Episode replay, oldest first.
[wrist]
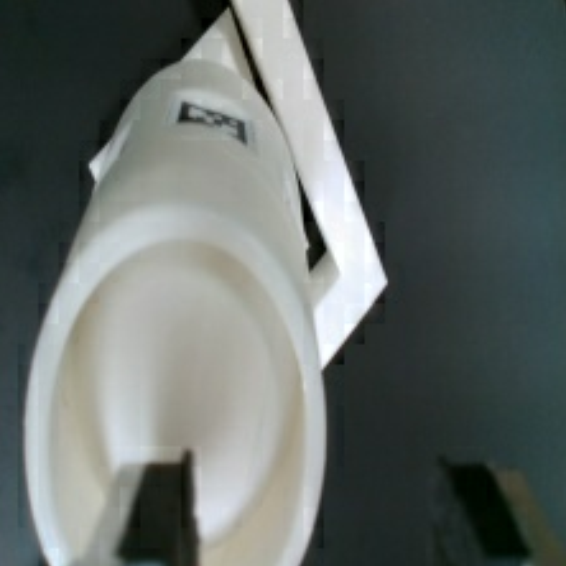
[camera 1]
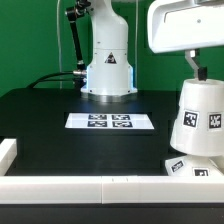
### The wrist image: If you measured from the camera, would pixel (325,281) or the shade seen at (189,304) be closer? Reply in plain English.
Checking pixel (325,281) against the shade seen at (189,304), the one with less depth is the shade seen at (189,304).

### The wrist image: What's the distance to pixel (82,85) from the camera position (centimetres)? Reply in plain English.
The photo places pixel (82,85) at a depth of 21.1 cm.

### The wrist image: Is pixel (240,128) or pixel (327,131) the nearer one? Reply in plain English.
Of pixel (240,128) and pixel (327,131), the lower depth value goes to pixel (240,128).

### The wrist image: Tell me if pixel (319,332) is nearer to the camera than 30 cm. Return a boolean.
True

